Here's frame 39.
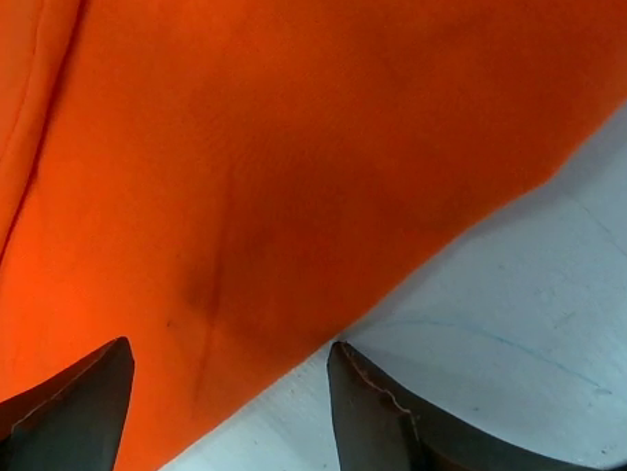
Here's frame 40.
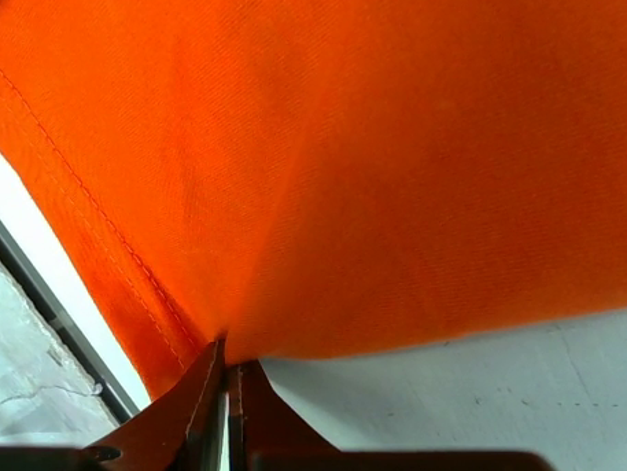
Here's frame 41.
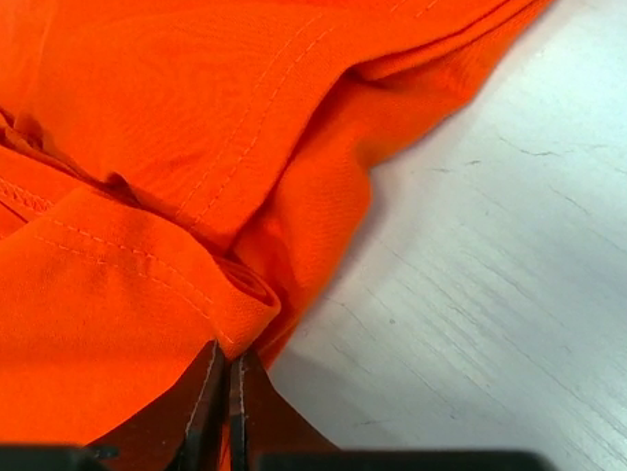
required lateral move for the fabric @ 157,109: Left
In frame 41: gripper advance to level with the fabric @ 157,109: 47mm
